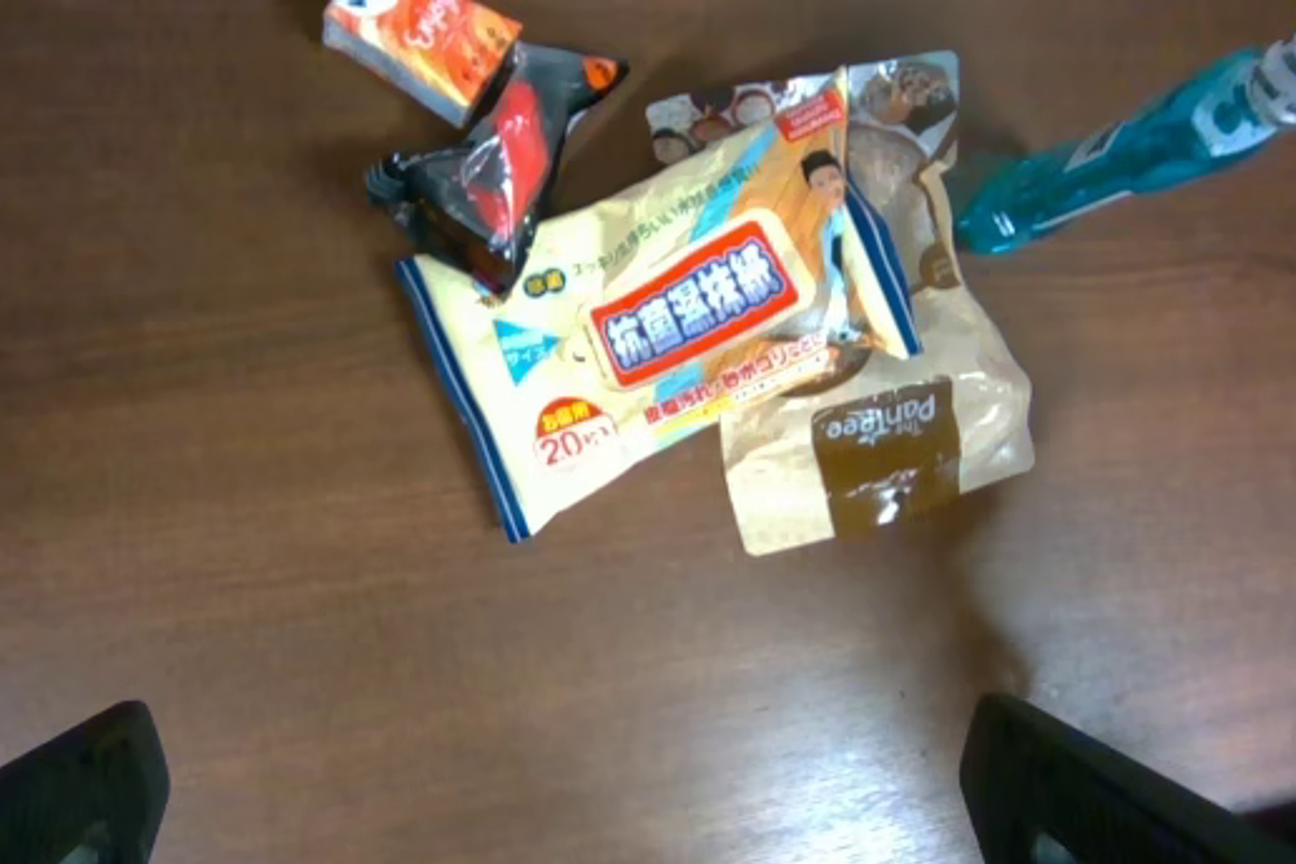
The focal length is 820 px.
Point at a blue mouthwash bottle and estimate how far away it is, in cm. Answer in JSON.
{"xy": [1279, 86], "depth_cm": 29.3}
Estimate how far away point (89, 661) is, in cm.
34.2
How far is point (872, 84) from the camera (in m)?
0.405
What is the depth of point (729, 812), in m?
0.396
